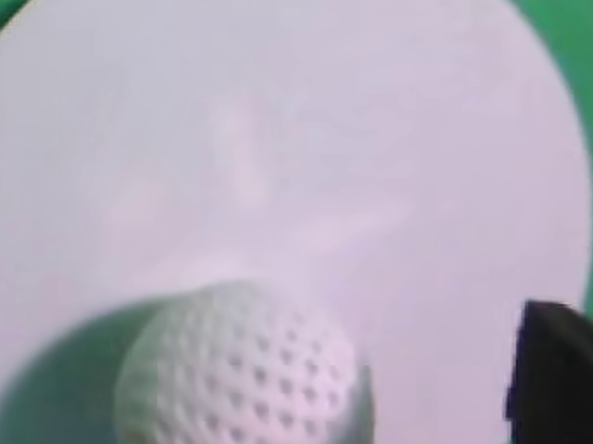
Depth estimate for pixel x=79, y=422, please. Approx. 0.161 metres.
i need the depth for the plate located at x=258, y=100 Approx. 0.152 metres.
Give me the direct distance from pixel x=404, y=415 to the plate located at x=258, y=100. Approx. 0.065 metres.
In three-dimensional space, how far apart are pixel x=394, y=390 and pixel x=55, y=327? Approx. 0.064 metres.
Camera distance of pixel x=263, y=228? Approx. 0.157 metres.
